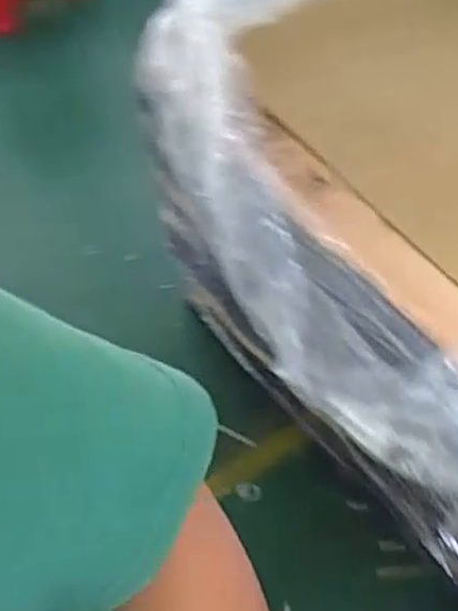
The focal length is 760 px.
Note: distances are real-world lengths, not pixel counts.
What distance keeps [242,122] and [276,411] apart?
61.7 centimetres

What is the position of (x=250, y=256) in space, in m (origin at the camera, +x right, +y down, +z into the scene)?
(0.030, -0.062, 1.003)

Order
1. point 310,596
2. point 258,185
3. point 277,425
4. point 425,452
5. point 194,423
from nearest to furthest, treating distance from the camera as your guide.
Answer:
point 194,423 → point 425,452 → point 258,185 → point 310,596 → point 277,425

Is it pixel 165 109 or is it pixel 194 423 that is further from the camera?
pixel 165 109

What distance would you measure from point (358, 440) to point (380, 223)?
27.1 centimetres

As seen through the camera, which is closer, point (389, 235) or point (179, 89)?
point (389, 235)

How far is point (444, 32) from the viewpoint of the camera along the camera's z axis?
1.188 m

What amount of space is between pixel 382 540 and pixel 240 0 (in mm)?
919

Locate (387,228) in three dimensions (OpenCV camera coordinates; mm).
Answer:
(195, -93, 927)

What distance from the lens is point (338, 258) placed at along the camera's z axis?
0.940 meters

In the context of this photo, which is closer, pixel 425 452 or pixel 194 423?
pixel 194 423

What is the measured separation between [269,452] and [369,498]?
0.208m

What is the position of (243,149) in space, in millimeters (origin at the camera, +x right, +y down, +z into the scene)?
(21, -193, 978)

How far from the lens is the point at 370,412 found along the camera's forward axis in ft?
2.977

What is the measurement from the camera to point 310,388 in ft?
3.198

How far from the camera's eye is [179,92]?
106.4cm

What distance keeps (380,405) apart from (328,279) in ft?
0.566

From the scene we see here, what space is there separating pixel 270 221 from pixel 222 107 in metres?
0.168

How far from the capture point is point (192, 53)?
1.080 m

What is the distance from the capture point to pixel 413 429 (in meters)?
0.860

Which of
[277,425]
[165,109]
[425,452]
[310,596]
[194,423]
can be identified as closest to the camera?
[194,423]

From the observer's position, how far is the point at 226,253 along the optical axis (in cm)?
103.1

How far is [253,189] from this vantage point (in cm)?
96.9
